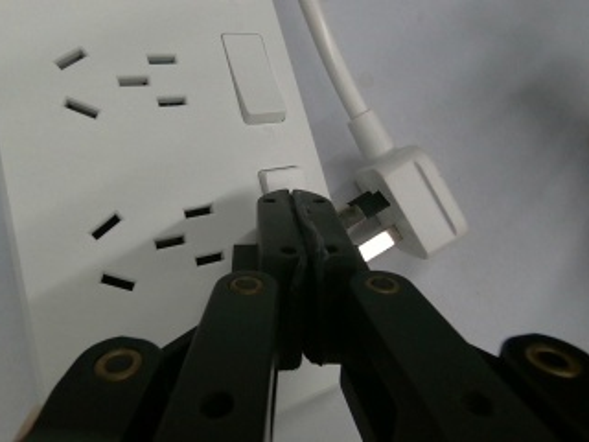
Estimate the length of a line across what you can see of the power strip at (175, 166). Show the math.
Physical span ≈ 8.2 cm
Endpoints: (7, 199), (311, 141)
Apparent span = √((311 − 7)² + (199 − 141)²) = 309 px
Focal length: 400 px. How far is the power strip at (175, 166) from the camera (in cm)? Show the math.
Depth = focal length × physical span / apparent span = 400 × 8.2 / 309 = 10.6 cm
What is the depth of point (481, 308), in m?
0.176
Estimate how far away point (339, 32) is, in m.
0.175
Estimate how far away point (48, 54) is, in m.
0.099
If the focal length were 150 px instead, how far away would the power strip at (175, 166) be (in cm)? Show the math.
Depth = focal length × physical span / apparent span = 150 × 8.2 / 309 = 4.0 cm
